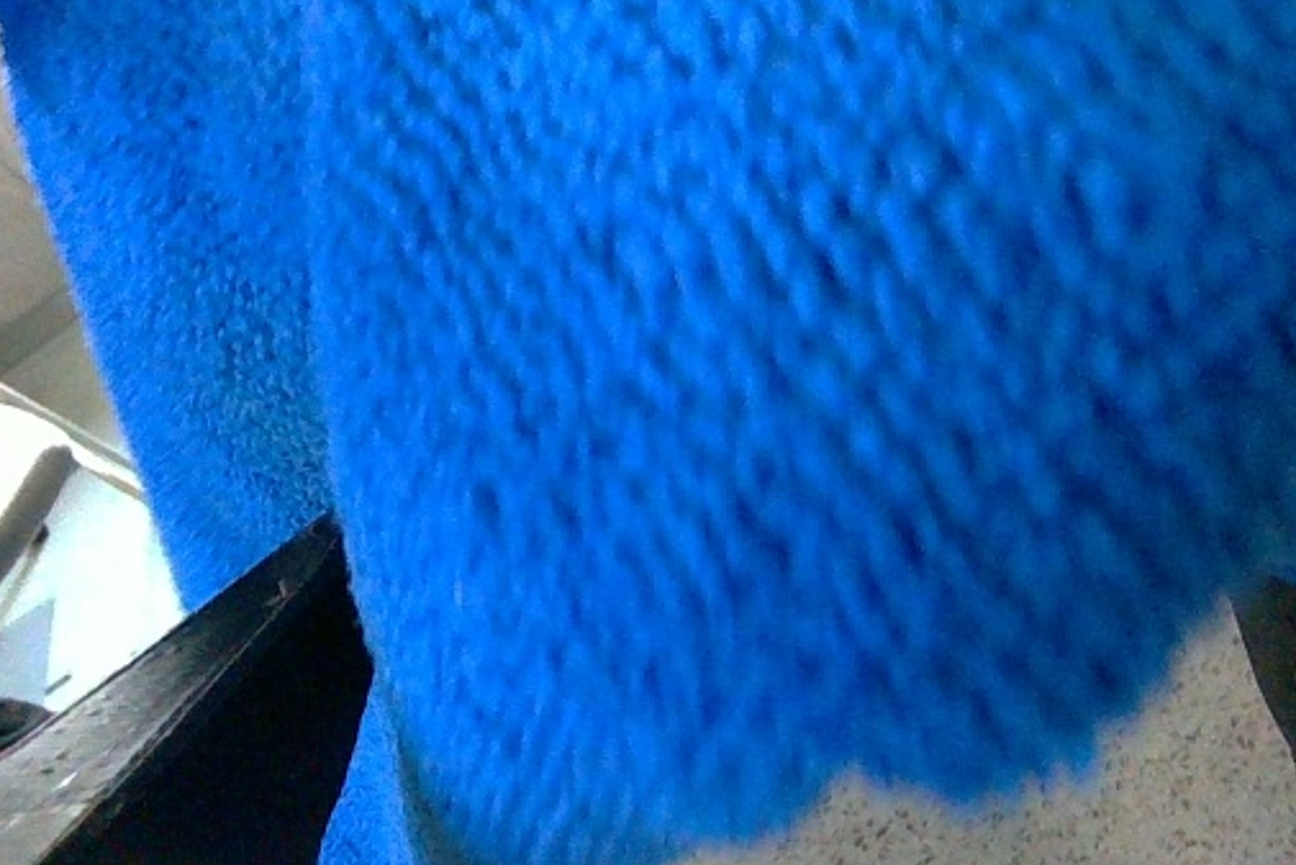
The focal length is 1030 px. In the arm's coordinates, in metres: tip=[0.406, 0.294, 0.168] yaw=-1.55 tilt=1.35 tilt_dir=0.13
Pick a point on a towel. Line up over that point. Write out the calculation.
Towel: at (835, 188)
Spot straight below the gripper: (786, 527)
Gap right in the picture ≈ 0.021 m
Gap up in the picture ≈ -0.011 m (as if seen from straight overhead; perspective puts the point's pixel above the landing spot)
Picture right, in the arm's axes = (cos(yaw), sin(yaw)) = (cos(-1.55), sin(-1.55)) = (0.021, -1.000)
Picture up, in the arm's axes = (-sin(yaw), cos(yaw)) = (1.000, 0.021)
Move = gap right * picture right + gap up * picture up = 0.021 * (0.021, -1.000) + (-0.011) * (1.000, 0.021) = (-0.011, -0.021) m
New position = tip + move = (0.406, 0.294) + (-0.011, -0.021) = (0.395, 0.273) m
Length of the move = sqrt((-0.011)^2 + (-0.021)^2) = 0.024 m
Already lined up (within 0.02 m)? 0.024 >= 0.02, so no
